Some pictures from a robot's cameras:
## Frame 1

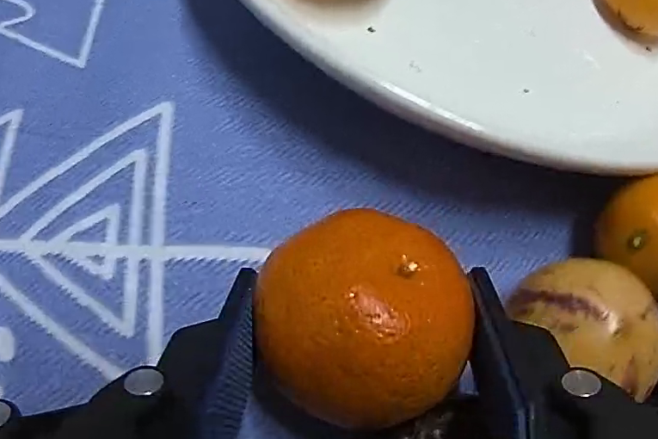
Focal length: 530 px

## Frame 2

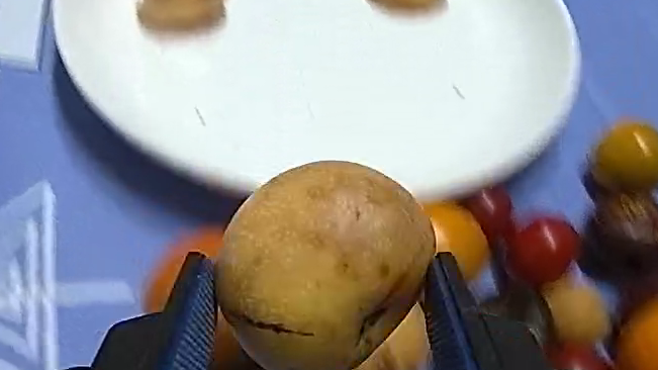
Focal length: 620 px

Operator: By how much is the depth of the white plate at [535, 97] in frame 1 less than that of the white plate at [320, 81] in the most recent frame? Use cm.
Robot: 11.5 centimeters
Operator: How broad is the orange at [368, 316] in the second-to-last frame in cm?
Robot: 4.4 centimeters
